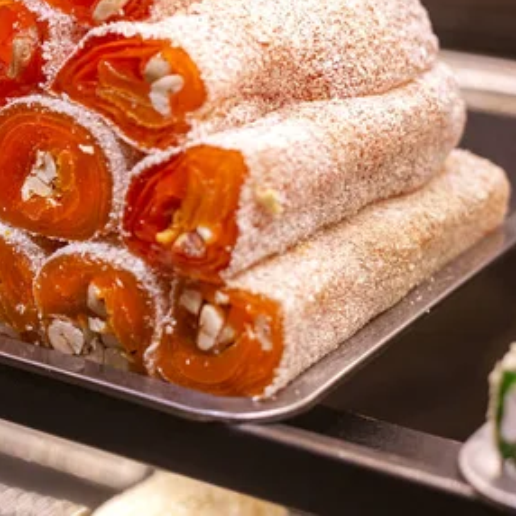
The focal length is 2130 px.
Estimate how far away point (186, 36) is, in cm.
58.6
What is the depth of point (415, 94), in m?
0.646
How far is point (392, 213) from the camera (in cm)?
64.0
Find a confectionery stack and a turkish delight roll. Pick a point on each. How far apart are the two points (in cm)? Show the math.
Confectionery stack: pixel (174, 138), depth ≈ 58.9 cm
Turkish delight roll: pixel (255, 51), depth ≈ 60.2 cm
Difference in the image plane ≈ 3.4 cm
Depth difference = 60.2 − 58.9 = 1.3 cm
Total distance = √(difference in the image plane² + depth difference²) = √(3.4² + 1.3²) = 3.6 cm
